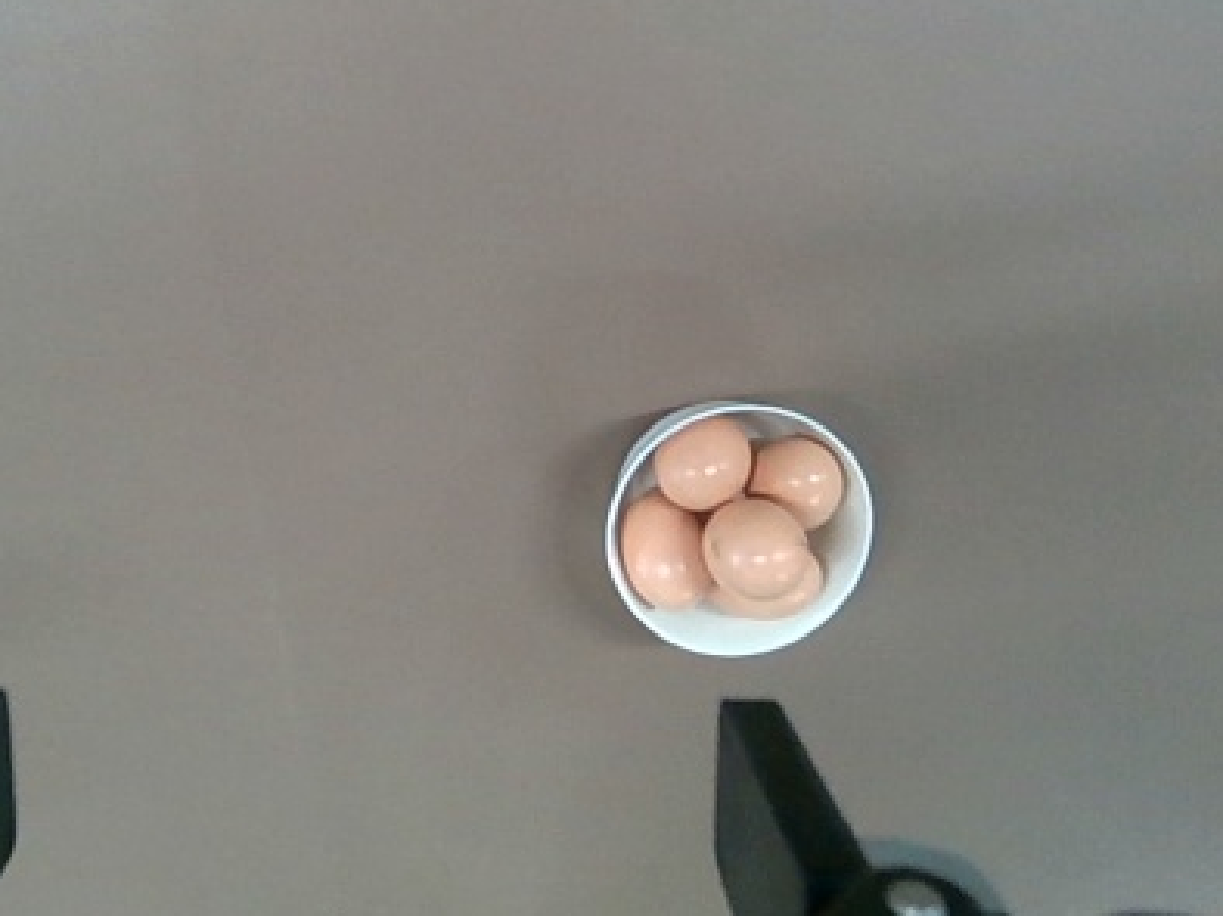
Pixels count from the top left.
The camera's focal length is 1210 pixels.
[INFO] the bowl_width: 11.6 centimeters
[INFO] the bowl depth value: 53.4 centimeters
[INFO] camera range to the smooth tan-orange egg at <796, 470>: 52.2 centimeters
